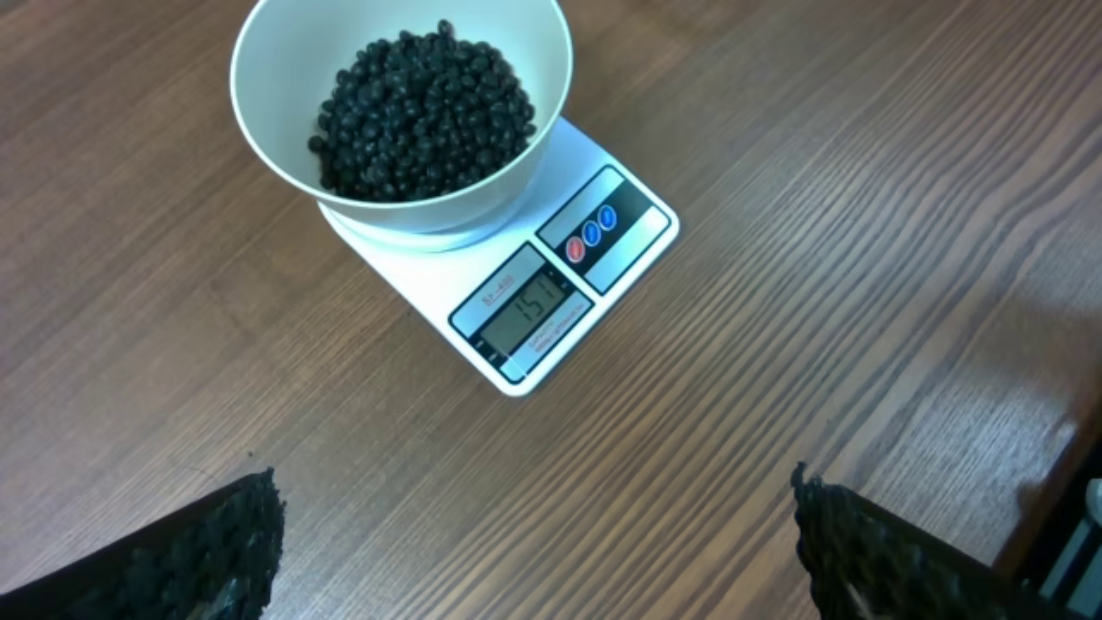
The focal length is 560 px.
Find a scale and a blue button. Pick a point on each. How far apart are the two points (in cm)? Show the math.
Scale: at (513, 281), depth ≈ 32.5 cm
Blue button: at (606, 216), depth ≈ 34.0 cm
Offset in the image plane ≈ 6.9 cm
Depth offset = 34.0 - 32.5 = 1.5 cm
Total distance = √(offset in the image plane² + depth offset²) = √(6.9² + 1.5²) = 7.1 cm
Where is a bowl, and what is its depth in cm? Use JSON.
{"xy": [303, 35], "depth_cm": 30.6}
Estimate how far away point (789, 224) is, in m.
0.364
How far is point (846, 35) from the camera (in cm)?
41.1
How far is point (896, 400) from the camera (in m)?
0.331
